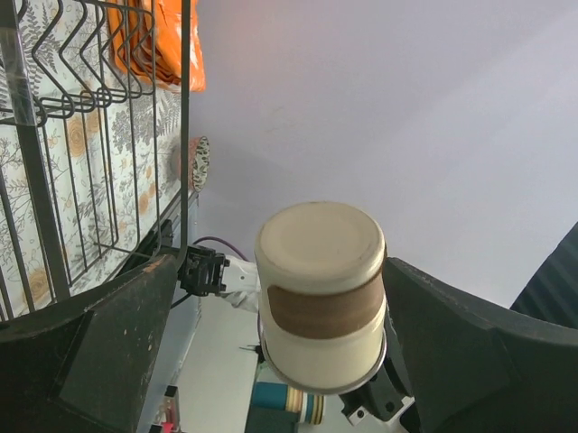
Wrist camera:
**Has point (61, 113) got more than 70 cm of space between it and the camera? Yes or no?**
no

**Need the closer of point (133, 91) and point (275, 346) to the camera.**
point (275, 346)

**Based on this photo, what's the distance between point (22, 21) and point (280, 314) (cm)? Round it. Just the number.**
34

**Point (247, 386) and point (22, 21): which one is nearer to the camera?**
point (22, 21)

**Point (61, 113) from point (247, 386), distance (cm)? Round it. Just the number.**
266

**Point (470, 131) and point (280, 314): which one is nearer to the camera?**
point (280, 314)

